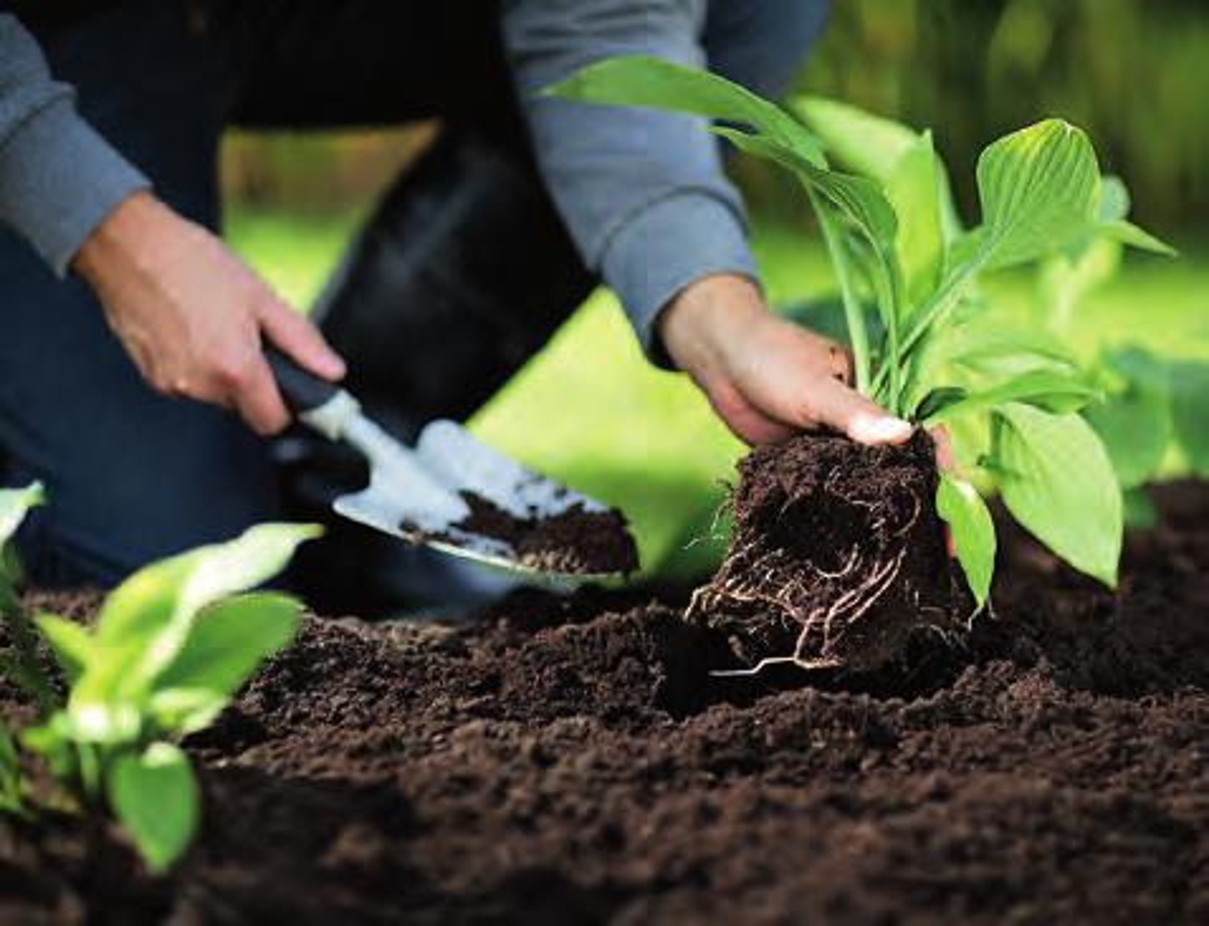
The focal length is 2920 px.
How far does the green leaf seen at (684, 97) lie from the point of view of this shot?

142 cm

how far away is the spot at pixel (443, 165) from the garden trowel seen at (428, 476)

43 cm

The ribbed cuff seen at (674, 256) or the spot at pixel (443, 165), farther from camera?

The spot at pixel (443, 165)

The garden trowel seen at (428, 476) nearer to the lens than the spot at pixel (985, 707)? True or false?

False

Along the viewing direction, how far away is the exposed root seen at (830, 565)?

148 cm

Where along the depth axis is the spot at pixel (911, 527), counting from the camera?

147 cm

